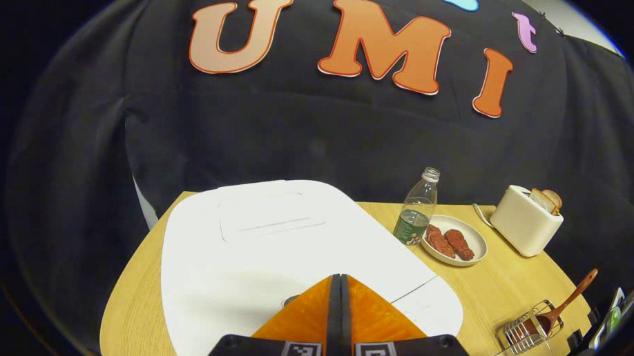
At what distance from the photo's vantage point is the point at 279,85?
53.5cm

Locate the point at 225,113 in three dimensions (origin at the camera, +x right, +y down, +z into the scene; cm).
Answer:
(-26.7, -21.2, 57.7)

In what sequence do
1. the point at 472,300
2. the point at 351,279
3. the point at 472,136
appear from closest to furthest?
the point at 351,279 < the point at 472,300 < the point at 472,136

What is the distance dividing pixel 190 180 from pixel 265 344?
765mm

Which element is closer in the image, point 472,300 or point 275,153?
point 472,300

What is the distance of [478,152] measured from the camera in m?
0.600

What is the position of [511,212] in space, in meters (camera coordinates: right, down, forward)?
(0.597, 0.113, 0.479)

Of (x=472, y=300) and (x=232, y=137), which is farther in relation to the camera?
(x=232, y=137)

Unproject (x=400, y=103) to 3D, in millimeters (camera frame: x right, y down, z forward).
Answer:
(225, -237, 544)

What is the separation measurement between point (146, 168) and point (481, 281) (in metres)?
1.116

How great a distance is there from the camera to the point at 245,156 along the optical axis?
0.633 meters

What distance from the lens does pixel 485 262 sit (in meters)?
0.402

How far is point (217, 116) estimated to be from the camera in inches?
23.04

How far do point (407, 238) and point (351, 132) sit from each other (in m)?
0.352

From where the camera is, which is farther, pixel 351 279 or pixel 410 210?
pixel 410 210

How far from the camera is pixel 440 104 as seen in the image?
0.532 metres

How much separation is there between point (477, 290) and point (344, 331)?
45.1 centimetres

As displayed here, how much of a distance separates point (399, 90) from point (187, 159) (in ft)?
2.304

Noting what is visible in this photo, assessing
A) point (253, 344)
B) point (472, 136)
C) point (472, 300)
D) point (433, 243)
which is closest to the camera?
point (253, 344)

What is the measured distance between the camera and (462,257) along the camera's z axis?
1.335 ft

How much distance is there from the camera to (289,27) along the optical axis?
45.5cm

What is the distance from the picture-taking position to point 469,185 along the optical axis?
26.31 inches

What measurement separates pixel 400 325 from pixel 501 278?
51.7 cm
